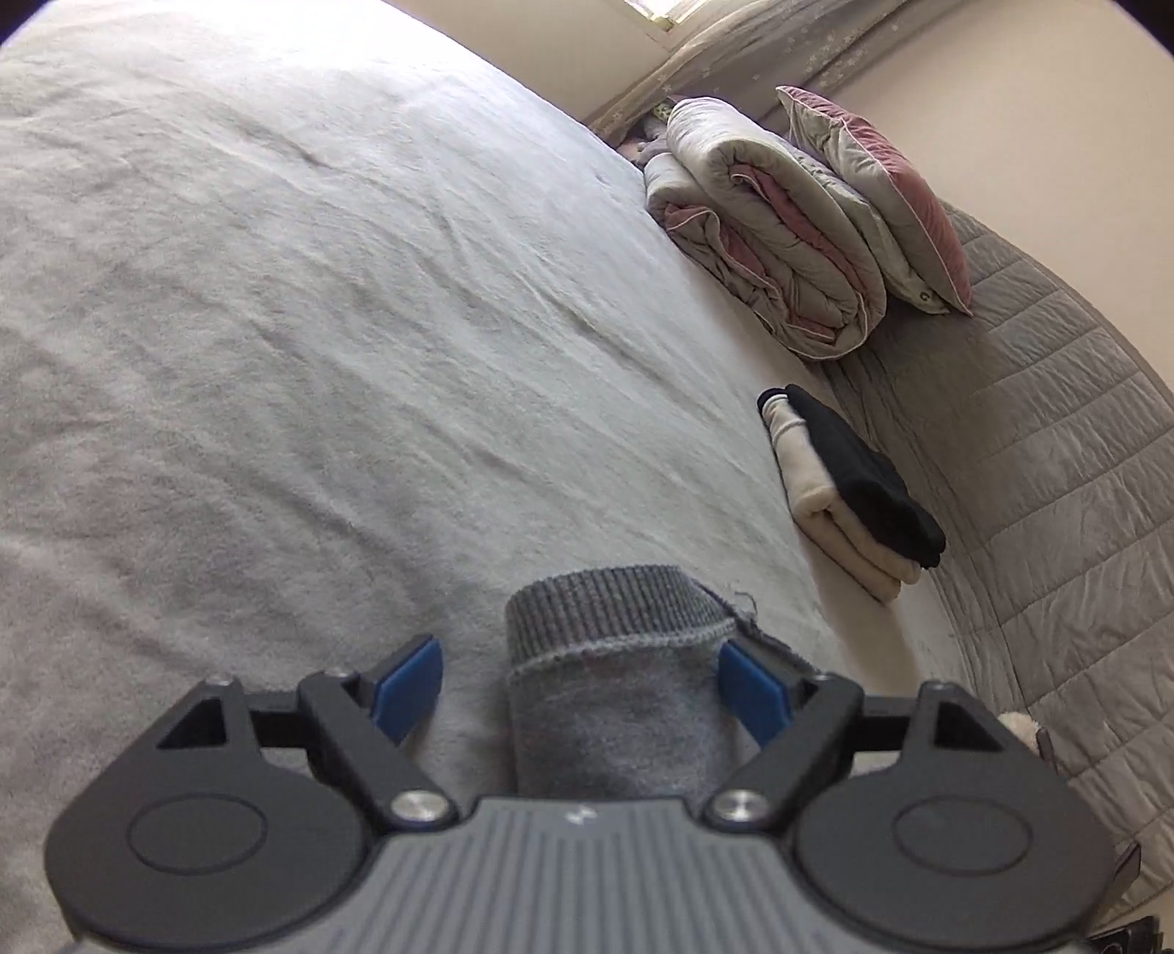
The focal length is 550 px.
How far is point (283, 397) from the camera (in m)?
0.156
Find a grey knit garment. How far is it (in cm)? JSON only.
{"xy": [617, 710], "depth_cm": 12.2}
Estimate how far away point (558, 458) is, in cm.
24.5
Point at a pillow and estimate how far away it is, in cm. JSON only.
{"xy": [825, 130], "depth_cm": 90.6}
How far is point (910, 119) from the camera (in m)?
1.325
